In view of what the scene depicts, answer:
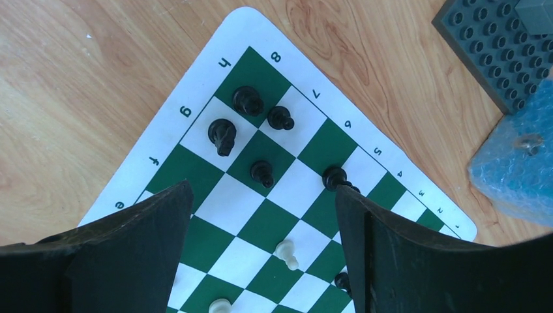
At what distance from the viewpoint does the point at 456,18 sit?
7.96 inches

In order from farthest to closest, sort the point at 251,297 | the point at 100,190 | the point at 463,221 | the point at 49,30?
the point at 463,221 → the point at 251,297 → the point at 100,190 → the point at 49,30

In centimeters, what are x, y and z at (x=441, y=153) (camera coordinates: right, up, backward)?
(15.1, 0.1, -25.1)

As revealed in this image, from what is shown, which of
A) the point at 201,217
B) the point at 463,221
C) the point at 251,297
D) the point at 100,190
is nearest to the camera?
the point at 100,190

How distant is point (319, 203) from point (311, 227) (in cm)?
2.2

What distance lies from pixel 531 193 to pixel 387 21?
18.2 centimetres

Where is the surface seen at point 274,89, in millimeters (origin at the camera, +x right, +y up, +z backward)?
(1, 43, -184)

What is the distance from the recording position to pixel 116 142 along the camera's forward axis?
0.164 metres

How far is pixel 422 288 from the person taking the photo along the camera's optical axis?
0.207ft

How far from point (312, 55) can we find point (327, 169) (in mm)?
85

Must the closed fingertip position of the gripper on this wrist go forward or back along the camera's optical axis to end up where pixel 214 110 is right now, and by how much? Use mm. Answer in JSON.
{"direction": "forward", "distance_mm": 26}

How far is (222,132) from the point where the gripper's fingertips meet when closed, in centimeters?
4.6

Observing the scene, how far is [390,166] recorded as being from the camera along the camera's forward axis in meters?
0.236

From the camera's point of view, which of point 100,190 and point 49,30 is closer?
point 49,30

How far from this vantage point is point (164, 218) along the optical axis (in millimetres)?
112

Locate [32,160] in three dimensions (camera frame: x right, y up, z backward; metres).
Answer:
(-0.134, -0.003, -0.154)

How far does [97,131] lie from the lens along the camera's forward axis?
0.159 metres

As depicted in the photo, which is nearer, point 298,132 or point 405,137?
point 298,132

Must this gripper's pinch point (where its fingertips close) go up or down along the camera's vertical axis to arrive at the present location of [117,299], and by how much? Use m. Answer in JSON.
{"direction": "down", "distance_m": 0.023}

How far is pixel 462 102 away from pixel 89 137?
0.928 ft

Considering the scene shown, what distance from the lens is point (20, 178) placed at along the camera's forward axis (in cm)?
15.4

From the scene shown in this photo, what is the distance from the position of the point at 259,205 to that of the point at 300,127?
65 millimetres

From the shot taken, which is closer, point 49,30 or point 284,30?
point 49,30

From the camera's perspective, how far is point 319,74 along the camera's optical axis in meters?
0.190

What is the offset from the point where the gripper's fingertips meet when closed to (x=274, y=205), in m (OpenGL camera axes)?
(0.007, -0.020, -0.062)

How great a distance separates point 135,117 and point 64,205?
0.068 m

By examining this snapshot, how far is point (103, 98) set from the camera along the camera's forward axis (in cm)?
15.5
